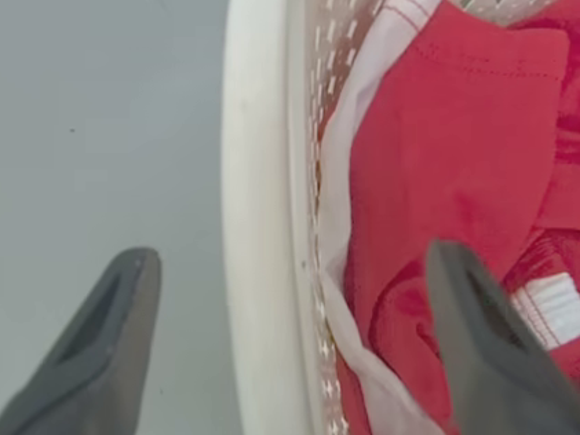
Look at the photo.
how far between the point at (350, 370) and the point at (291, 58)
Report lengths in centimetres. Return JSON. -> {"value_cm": 12.3}
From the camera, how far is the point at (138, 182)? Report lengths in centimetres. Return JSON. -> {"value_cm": 25.6}
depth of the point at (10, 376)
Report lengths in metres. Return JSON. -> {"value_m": 0.237}
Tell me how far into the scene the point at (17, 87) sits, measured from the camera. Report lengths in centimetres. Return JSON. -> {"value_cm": 26.6}
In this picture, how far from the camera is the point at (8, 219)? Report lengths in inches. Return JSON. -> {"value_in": 9.9}
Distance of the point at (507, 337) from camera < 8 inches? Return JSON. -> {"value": true}
